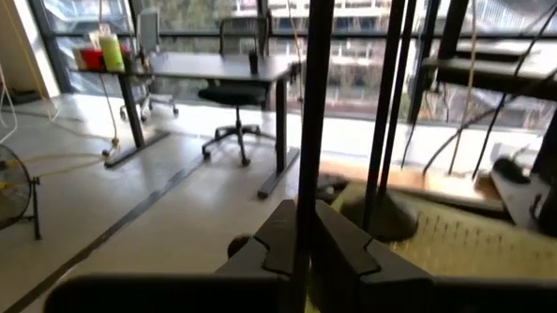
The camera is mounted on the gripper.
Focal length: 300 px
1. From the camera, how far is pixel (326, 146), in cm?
roughly 260.9 cm
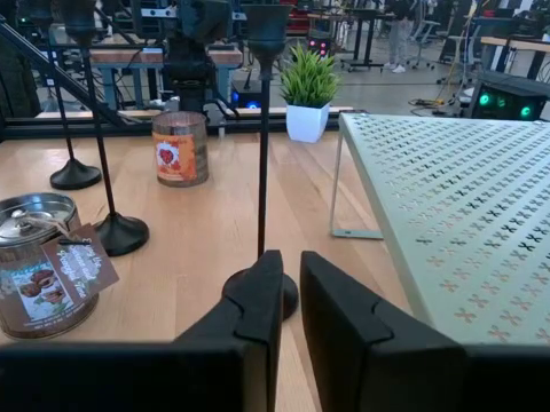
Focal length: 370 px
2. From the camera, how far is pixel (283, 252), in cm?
roughly 39.6 cm
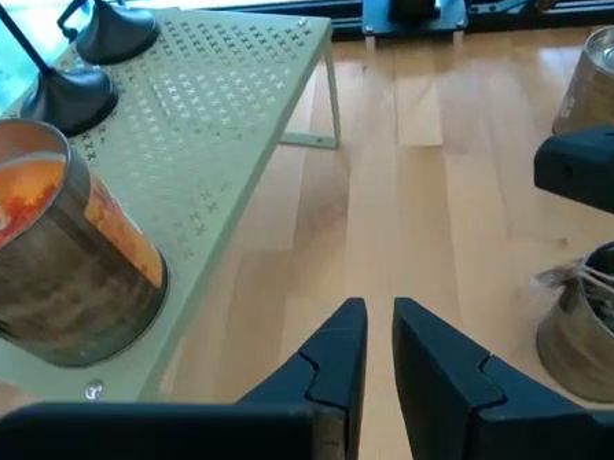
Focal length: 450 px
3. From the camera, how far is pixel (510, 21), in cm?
roughly 52.5 cm
